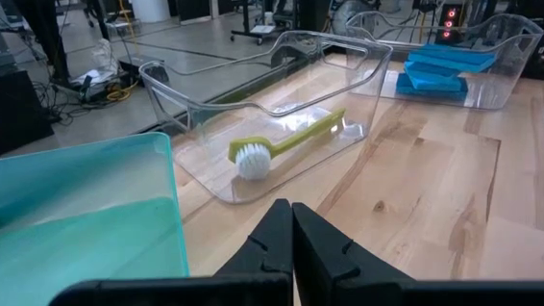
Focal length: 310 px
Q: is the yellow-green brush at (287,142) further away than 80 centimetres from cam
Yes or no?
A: No
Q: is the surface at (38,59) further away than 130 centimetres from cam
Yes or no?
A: Yes
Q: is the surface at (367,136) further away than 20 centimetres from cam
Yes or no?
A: Yes
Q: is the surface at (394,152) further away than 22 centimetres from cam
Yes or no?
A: Yes
